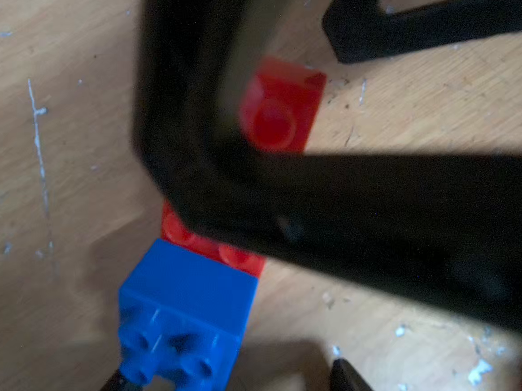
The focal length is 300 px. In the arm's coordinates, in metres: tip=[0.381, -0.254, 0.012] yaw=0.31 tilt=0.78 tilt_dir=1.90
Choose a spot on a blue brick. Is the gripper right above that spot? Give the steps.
Blue brick: at (171, 332)
Going straight down, the gripper lands at: (228, 371)
Error right in the image ≈ -0.014 m
Error up in the image ≈ 0.013 m
Image right, in the arm's axes = (cos(yaw), sin(yaw)) = (cos(0.31), sin(0.31)) = (0.952, 0.305)
Image up, in the arm's axes = (-sin(yaw), cos(yaw)) = (-0.305, 0.952)
Move = error right × image right + error up × image up = -0.014 × (0.952, 0.305) + 0.013 × (-0.305, 0.952) = (-0.017, 0.008) m
Goal = tip + move = (0.381, -0.254) + (-0.017, 0.008) = (0.364, -0.246) m
Length of the move = √((-0.017)² + 0.008²) = 0.019 m
Lined up (within 0.02 m)? 0.019 < 0.02, so yes
